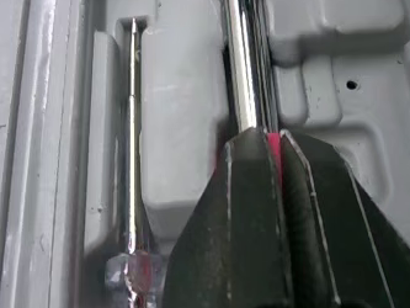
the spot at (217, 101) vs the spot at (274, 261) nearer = the spot at (274, 261)
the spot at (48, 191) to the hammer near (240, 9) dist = 6 cm
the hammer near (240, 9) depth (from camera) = 12 cm
